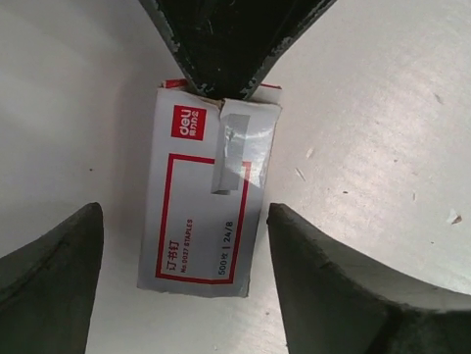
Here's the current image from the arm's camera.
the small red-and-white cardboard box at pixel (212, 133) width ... 1.4 in
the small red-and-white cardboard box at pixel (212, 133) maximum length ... 2.5 in
